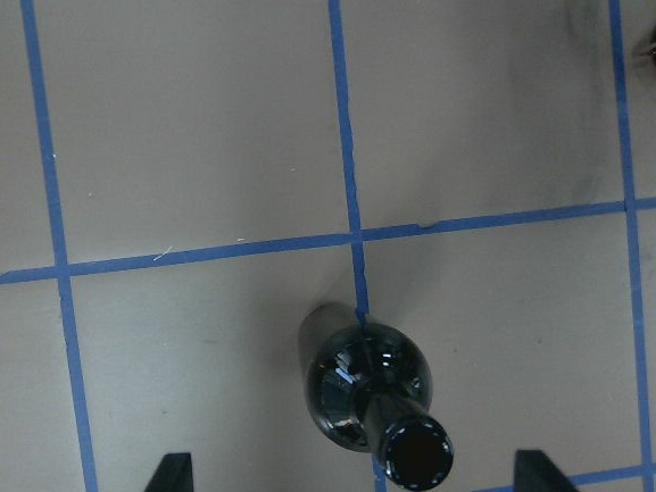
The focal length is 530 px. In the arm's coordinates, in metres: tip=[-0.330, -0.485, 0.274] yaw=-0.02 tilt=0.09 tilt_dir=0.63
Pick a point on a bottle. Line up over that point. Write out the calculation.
Bottle: pixel (367, 380)
Spot straight below the gripper: (315, 365)
Error right in the picture ≈ 0.025 m
Error up in the picture ≈ -0.003 m
Picture right, in the arm's axes = (cos(yaw), sin(yaw)) = (cos(-0.02), sin(-0.02)) = (1.000, -0.020)
Picture up, in the arm's axes = (-sin(yaw), cos(yaw)) = (0.020, 1.000)
Move = error right × picture right + error up × picture up = 0.025 × (1.000, -0.020) + (-0.003) × (0.020, 1.000) = (0.025, -0.004) m
Goal = tip + move = (-0.330, -0.485) + (0.025, -0.004) = (-0.305, -0.489) m
Distance to move = √(0.025² + (-0.004)²) = 0.025 m
Already lined up (within 0.02 m)? 0.025 ≥ 0.02, so no
